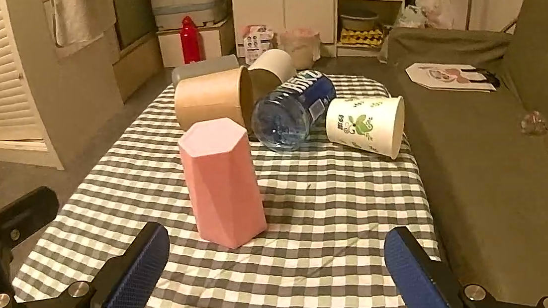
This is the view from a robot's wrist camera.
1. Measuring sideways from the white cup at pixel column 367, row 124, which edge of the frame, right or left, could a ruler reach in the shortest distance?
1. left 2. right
2
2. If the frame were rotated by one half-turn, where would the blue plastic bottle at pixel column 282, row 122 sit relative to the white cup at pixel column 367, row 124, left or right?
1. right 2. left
1
